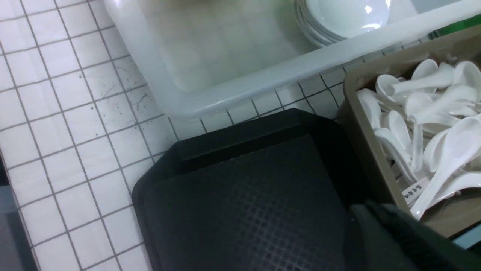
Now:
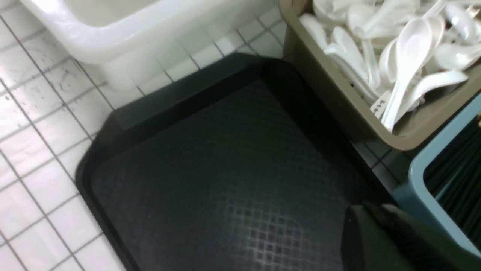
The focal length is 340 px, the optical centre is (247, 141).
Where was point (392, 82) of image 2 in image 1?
[432, 172]
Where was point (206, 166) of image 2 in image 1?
[242, 205]
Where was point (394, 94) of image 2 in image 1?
[432, 181]
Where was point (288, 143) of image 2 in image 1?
[320, 201]
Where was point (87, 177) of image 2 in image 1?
[142, 193]
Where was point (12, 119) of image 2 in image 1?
[92, 127]
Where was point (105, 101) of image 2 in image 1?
[171, 129]
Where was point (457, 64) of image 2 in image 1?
out of view
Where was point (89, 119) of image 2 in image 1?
[154, 141]
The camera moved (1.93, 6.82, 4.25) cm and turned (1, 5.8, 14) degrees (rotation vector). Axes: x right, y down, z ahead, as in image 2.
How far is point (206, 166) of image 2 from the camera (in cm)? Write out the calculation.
Match in image 1: (242, 205)
Lens distortion: small
Corrected for the turn = (242, 205) rotated by (-1, -5.8, -14) degrees = (224, 215)
Shift in y = 215 - 166 = 49 px
Pixels from centre = 215 - 141 = 74 px
Depth = (focal length · move down - pixels from centre · move ahead) / shift = (340 · 6.82 - 74 · 4.25) / 49 = (2318.8 - 314.5) / 49 = 2004.3 / 49 = 40.9 cm
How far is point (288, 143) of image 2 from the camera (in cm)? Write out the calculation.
Match in image 1: (320, 201)
Lens distortion: small
Corrected for the turn = (320, 201) rotated by (-1, -5.8, -14) degrees = (298, 191)
Shift in y = 191 - 143 = 48 px
Pixels from centre = 191 - 141 = 50 px
Depth = (focal length · move down - pixels from centre · move ahead) / shift = (340 · 6.82 - 50 · 4.25) / 48 = (2318.8 - 212.5) / 48 = 2106.3 / 48 = 43.9 cm
